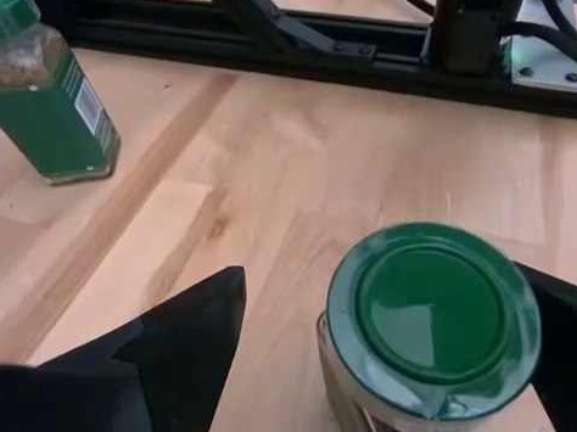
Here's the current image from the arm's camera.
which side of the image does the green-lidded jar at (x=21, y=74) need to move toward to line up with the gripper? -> right
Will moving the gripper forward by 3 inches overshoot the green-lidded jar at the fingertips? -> no
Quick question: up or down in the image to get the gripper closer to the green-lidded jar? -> up
